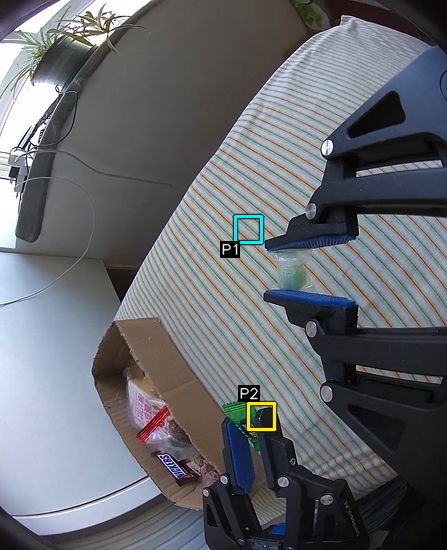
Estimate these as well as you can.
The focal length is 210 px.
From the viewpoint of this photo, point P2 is 9.5 cm away.
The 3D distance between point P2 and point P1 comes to 16.1 cm.
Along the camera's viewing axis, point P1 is 20.0 cm out.
